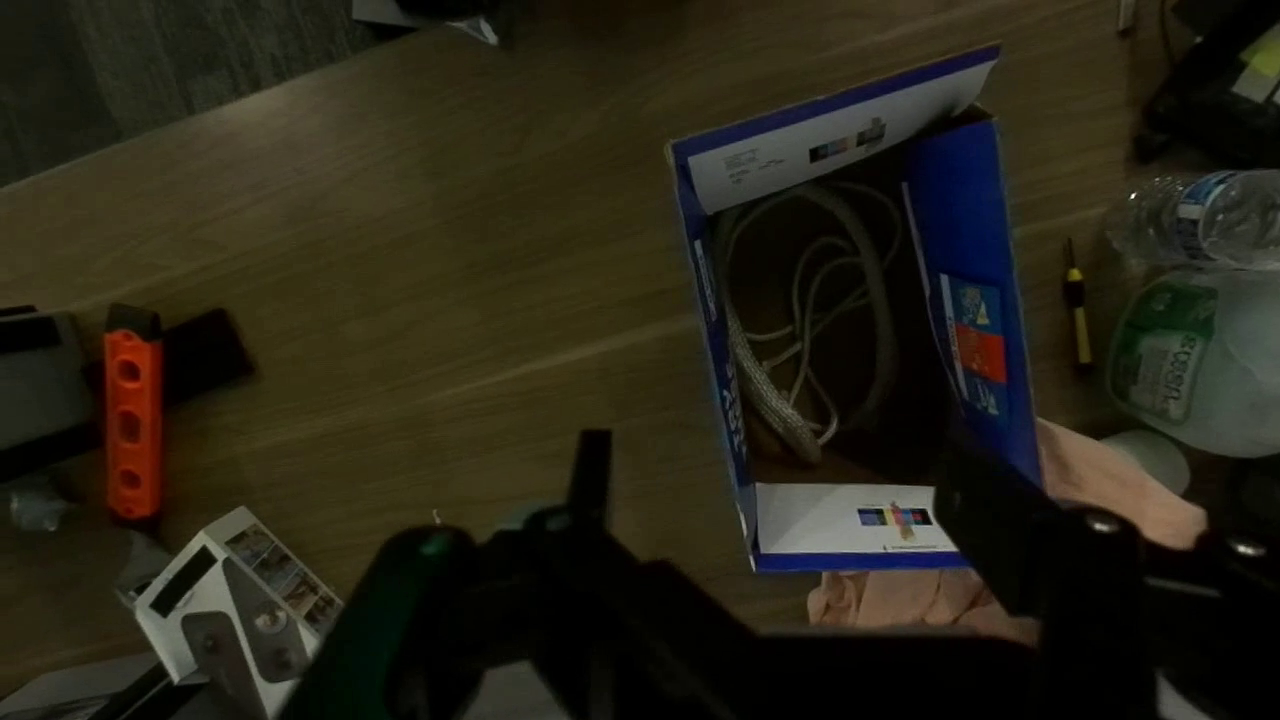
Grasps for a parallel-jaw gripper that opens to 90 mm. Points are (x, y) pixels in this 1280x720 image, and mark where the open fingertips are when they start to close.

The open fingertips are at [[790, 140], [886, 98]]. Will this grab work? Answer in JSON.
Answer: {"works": false, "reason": "too_narrow"}

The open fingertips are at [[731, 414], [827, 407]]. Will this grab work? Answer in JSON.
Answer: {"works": false, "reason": "too_narrow"}

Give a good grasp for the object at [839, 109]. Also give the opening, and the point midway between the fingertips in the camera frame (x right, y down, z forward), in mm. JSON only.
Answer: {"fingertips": [[672, 373], [766, 357]], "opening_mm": 54, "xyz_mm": [44, 2, 421]}

